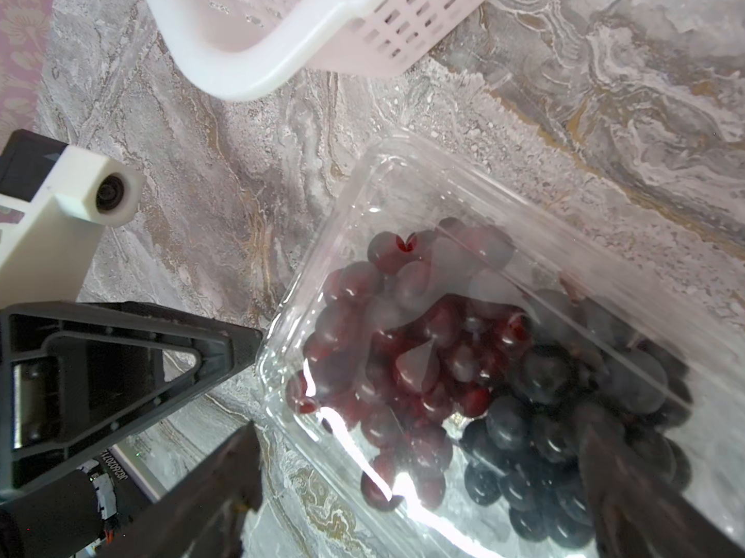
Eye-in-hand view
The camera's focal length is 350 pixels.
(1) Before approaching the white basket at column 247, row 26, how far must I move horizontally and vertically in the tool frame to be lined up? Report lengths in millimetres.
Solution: left: 66 millimetres, then up: 99 millimetres
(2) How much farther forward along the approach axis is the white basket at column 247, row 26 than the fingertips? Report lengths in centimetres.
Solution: 9 centimetres
